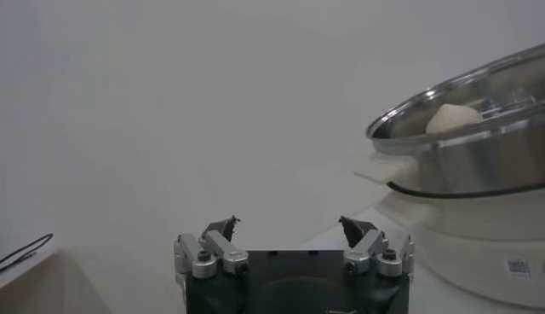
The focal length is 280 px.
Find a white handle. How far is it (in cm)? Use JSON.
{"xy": [383, 168], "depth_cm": 31.7}
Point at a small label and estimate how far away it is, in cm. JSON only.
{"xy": [517, 266], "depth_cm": 26.8}
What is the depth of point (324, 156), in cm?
65.8
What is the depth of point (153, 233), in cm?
64.6
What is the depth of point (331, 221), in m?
0.69
